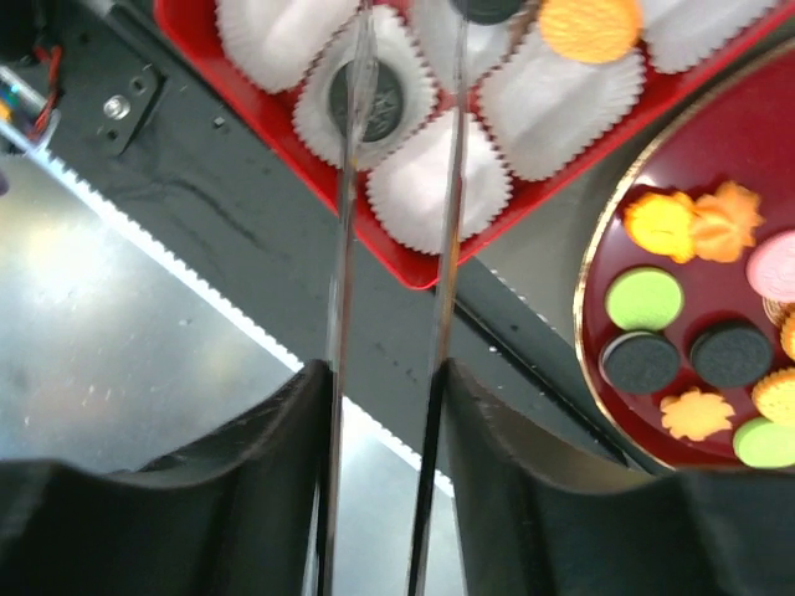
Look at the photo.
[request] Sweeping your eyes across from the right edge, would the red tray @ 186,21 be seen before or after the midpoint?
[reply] after
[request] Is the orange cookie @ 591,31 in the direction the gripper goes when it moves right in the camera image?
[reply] yes
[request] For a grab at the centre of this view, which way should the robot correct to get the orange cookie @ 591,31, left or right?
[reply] right
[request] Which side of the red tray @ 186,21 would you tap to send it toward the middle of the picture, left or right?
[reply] left
